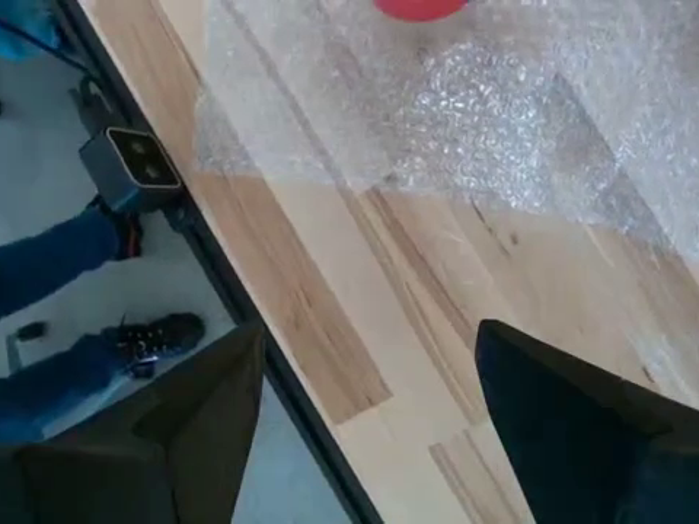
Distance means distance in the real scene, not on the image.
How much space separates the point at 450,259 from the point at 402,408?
9.7 centimetres

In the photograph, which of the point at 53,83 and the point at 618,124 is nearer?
the point at 618,124

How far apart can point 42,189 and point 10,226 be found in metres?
0.15

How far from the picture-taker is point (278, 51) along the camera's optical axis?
29.2 cm

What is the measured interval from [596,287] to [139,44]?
32.5 cm

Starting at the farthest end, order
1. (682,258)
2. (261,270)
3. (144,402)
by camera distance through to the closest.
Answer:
1. (261,270)
2. (682,258)
3. (144,402)

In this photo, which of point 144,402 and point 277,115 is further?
point 277,115

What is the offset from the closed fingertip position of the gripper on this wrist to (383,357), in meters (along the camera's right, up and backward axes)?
(0.015, -0.040, -0.185)

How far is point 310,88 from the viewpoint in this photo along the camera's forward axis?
0.949 ft

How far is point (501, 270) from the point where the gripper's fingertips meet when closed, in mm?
183

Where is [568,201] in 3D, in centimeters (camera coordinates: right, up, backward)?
(11.9, 3.3, -26.2)

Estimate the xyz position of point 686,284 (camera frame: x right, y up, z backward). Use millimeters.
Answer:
(176, -12, -253)

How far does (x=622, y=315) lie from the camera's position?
26.1 cm

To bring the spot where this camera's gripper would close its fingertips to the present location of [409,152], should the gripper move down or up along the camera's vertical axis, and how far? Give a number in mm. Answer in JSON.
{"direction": "up", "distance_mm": 83}

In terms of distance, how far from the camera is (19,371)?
37.14 inches

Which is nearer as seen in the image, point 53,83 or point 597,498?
point 597,498

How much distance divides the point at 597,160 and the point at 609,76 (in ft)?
0.14

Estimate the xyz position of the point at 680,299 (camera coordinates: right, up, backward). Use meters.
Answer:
(0.174, -0.020, -0.254)

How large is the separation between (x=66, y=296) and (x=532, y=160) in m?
1.31

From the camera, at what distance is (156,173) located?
28.7 centimetres

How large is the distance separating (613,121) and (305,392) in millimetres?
238

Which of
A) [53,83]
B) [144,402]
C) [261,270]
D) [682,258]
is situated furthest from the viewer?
[53,83]

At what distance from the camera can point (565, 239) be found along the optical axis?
26.4cm

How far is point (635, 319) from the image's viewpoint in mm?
260

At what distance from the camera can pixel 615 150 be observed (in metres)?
0.26

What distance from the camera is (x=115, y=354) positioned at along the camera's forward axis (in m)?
1.11

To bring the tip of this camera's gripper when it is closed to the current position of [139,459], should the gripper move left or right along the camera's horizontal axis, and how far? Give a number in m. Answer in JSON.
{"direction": "left", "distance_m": 0.028}
